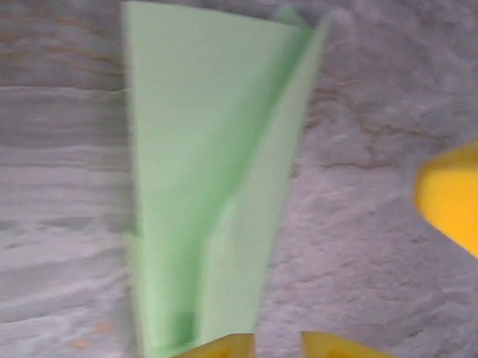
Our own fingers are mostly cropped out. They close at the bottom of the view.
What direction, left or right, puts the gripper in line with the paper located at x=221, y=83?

Left.

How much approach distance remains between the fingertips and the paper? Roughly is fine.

3in.

